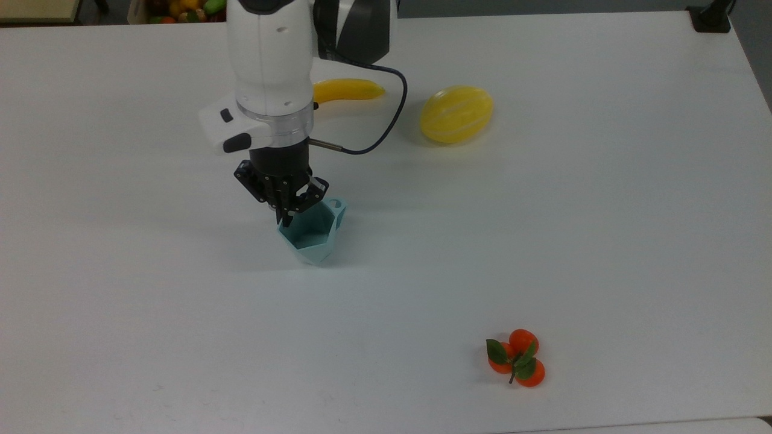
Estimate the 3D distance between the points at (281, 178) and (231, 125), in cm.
12.6
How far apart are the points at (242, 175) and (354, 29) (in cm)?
25.5
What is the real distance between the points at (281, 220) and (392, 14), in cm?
33.5
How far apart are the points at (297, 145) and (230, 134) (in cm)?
8.5
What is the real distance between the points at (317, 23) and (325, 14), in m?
0.013
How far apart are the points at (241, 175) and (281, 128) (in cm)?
14.8
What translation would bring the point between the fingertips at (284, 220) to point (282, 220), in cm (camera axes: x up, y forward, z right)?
0.0, -0.6, -0.2
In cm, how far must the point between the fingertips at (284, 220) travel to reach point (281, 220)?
0.7
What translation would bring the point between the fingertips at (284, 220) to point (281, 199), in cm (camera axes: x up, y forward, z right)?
2.9, -6.2, 0.8
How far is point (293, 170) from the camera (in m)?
0.672
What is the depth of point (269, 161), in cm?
65.3
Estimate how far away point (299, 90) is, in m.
0.586
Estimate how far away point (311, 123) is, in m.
0.641
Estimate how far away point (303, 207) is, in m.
0.738
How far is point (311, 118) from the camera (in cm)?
63.4
